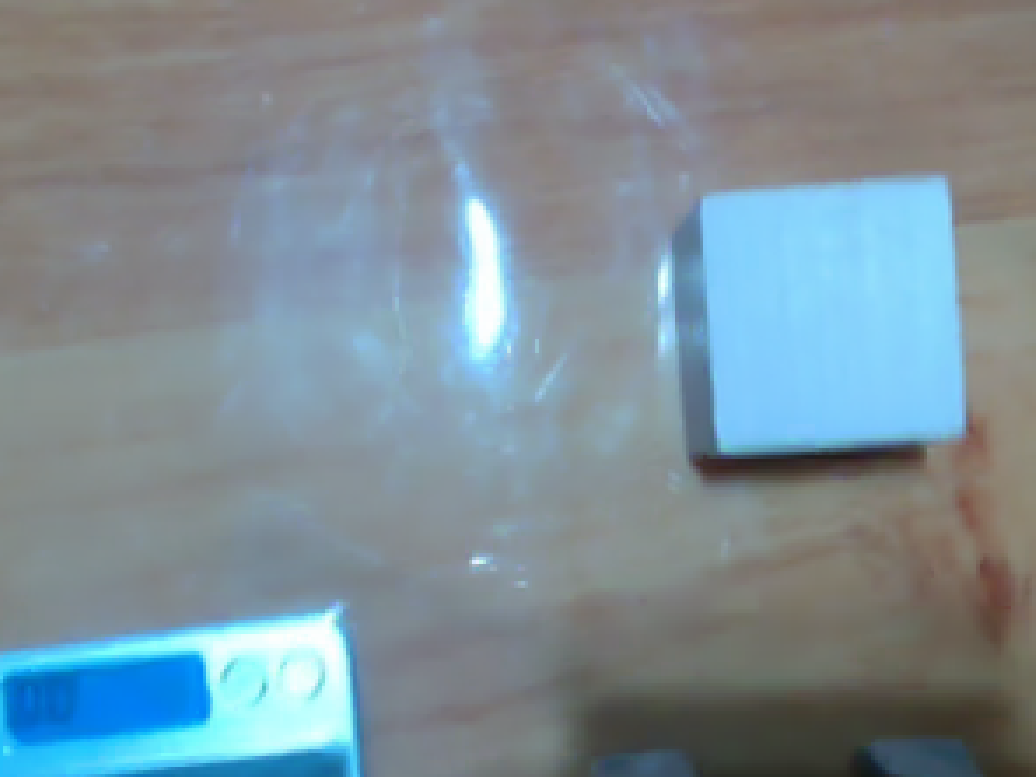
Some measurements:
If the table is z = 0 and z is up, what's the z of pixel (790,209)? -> It's 0.049 metres up.
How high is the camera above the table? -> The camera is at 0.356 metres.
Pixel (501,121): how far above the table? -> It's 0.000 metres up.
